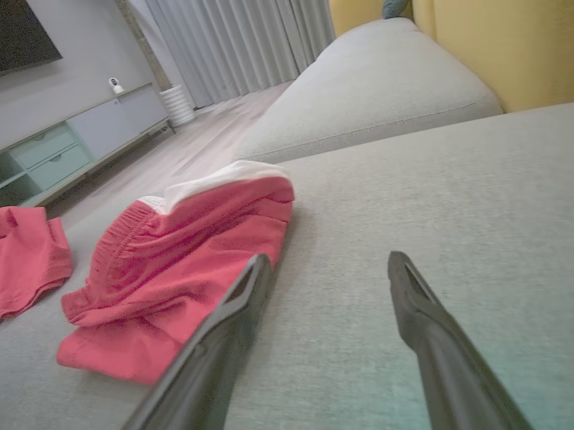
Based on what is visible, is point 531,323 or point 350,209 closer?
point 531,323

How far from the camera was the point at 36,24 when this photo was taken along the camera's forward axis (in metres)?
2.417

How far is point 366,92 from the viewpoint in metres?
0.616

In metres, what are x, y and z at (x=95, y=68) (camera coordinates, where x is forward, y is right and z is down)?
(2.879, -1.676, -1.292)

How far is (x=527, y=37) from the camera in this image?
0.408 m

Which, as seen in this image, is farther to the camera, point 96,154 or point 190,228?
point 96,154

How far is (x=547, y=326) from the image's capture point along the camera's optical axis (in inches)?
4.52

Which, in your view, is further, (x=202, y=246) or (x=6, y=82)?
(x=6, y=82)

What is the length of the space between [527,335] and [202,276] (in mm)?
172

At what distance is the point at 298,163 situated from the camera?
38.5 centimetres

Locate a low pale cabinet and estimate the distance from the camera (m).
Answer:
(62,143), 2.211 m

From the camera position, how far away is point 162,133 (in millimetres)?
3449

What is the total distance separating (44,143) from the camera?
210.7 centimetres

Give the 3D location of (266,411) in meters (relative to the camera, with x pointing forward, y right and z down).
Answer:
(0.139, -0.010, 0.096)

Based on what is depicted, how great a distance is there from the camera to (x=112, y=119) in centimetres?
261.5

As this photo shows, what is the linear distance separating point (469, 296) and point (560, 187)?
0.112 m

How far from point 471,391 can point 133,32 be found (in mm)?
3994

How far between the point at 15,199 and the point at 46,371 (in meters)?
2.253
